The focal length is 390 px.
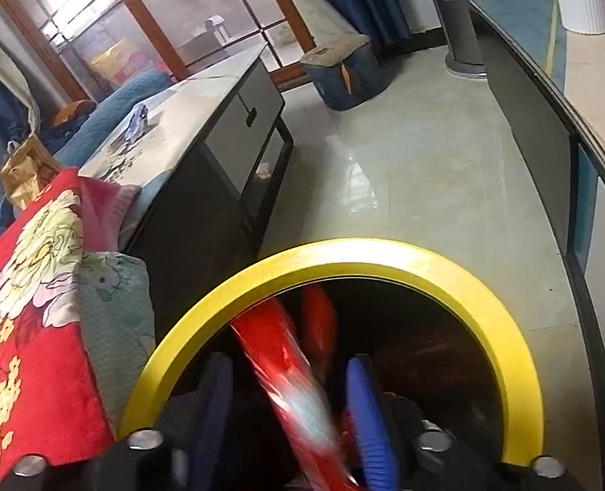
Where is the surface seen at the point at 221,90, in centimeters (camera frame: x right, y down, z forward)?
(-23.5, -46.1, 108.2)

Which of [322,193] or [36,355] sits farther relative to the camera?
[322,193]

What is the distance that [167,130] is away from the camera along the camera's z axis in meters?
1.025

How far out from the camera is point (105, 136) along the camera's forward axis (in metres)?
1.587

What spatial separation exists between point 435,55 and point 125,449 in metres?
1.930

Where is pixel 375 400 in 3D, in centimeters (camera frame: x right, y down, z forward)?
(1.9, 3.9, 9.2)

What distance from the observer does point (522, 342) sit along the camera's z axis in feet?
0.567

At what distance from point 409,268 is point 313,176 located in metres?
1.128

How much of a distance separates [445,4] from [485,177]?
0.782 meters

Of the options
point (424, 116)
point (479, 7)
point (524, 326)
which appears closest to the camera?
point (524, 326)

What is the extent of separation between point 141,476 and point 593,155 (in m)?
0.508

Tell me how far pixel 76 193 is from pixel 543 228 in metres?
0.947

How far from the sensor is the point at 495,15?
2.207 feet

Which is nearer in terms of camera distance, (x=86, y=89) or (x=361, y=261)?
(x=361, y=261)

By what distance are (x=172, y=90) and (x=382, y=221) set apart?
99.1 centimetres

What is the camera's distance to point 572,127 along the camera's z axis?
1.338 ft

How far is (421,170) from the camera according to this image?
1.129 meters

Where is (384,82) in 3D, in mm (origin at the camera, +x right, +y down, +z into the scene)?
(358, -708, 1577)

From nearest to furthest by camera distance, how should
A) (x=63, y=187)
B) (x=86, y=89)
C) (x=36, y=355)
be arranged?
1. (x=36, y=355)
2. (x=63, y=187)
3. (x=86, y=89)

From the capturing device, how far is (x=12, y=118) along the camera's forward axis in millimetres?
1976

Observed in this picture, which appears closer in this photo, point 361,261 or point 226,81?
point 361,261

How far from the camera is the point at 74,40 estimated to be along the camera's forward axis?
2056 millimetres

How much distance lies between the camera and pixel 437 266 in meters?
0.233
